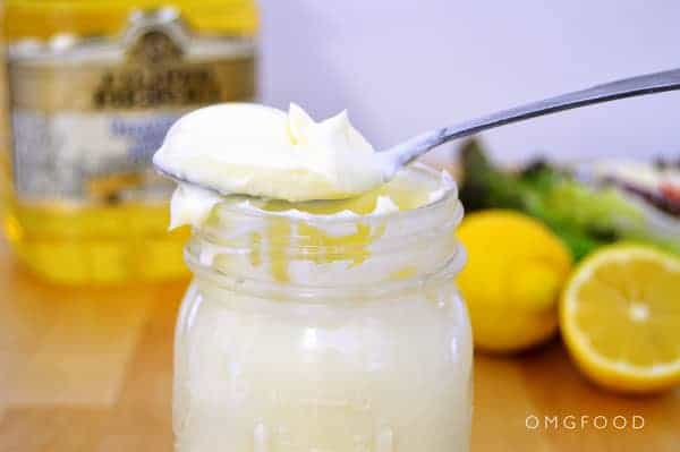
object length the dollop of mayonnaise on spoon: 2.3 inches
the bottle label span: 4.4 inches
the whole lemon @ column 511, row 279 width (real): 2.0 inches
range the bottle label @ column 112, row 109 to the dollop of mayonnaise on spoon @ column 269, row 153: 9.5 inches
